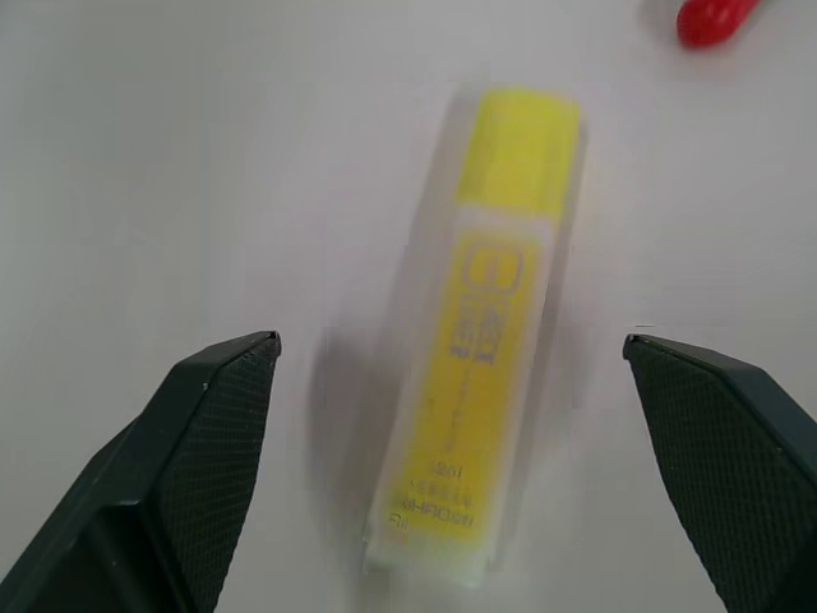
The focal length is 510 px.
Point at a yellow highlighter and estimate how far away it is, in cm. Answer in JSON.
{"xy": [435, 514], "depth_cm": 9.8}
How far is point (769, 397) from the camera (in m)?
0.067
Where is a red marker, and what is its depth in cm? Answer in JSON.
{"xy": [707, 22], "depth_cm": 13.2}
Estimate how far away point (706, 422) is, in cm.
7.5
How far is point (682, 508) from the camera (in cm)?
8.1
